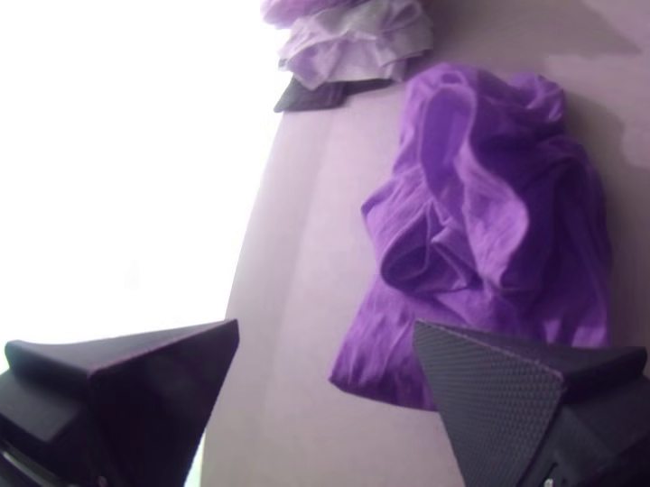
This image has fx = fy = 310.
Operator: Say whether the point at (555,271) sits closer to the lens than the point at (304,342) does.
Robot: Yes
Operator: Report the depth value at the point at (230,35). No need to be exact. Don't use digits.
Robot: Fifty-seven centimetres
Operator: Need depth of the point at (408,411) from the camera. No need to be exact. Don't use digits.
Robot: Twenty-four centimetres
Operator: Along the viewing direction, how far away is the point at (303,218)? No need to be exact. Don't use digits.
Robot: Forty-one centimetres
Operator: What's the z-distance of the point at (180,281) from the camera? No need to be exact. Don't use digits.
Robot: Fifty-two centimetres
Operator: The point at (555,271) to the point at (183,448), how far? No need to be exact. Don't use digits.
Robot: Twenty-one centimetres
